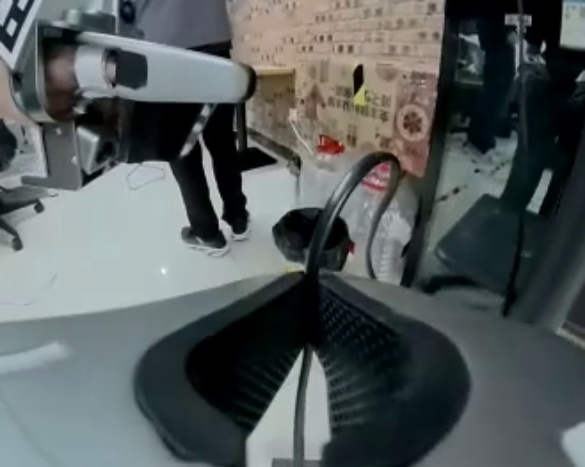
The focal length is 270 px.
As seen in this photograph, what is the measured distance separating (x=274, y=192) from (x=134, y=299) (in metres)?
0.95

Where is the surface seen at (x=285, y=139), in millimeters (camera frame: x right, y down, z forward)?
(-64, -738, 2037)

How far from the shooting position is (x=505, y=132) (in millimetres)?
454

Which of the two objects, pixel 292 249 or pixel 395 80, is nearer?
pixel 395 80

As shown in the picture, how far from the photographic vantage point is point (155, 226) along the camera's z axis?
134.1cm

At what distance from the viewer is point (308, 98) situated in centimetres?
96.8

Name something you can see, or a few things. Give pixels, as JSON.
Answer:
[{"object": "thin black cable", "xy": [319, 235]}]

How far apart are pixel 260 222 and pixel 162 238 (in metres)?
0.48

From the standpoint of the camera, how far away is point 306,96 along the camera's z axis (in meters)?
0.98

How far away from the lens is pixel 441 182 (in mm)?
646

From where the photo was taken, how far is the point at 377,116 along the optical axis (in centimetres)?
72.5

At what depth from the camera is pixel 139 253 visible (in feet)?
3.88

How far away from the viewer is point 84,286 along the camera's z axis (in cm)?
100.2

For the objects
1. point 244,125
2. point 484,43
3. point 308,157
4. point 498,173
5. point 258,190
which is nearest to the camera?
point 484,43

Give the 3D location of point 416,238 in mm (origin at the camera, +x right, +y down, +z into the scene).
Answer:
(374, 31, 786)

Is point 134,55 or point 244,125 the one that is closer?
point 134,55

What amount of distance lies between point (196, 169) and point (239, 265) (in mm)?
428

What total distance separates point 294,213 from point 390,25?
0.93m
